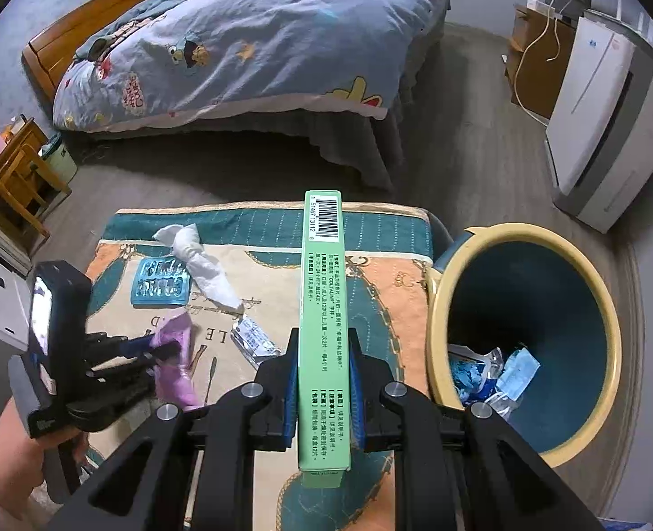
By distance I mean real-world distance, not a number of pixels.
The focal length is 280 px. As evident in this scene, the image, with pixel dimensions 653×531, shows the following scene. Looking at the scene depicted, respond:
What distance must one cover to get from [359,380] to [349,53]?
38.4 cm

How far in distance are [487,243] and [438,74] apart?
1238 mm

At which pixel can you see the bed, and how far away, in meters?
(238, 58), 0.391 meters

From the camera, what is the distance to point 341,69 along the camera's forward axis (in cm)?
31.1

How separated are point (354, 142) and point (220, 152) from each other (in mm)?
527

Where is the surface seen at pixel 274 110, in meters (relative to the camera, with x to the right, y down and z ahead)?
(-0.095, -0.283, 0.444)

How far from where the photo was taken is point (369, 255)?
290 millimetres

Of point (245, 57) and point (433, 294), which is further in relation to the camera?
point (245, 57)

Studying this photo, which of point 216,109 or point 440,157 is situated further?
point 440,157

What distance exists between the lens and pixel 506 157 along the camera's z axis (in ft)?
2.259

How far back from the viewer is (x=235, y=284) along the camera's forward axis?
0.966 ft

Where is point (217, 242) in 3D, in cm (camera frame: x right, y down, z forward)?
(-13.6, -2.9, 32.5)

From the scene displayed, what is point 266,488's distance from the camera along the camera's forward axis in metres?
0.186

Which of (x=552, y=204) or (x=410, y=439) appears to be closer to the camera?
(x=410, y=439)

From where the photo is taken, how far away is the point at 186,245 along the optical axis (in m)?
0.284

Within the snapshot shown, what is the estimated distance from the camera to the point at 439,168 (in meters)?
0.674

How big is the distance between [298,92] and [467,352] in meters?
0.480

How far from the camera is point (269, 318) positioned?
0.271 meters
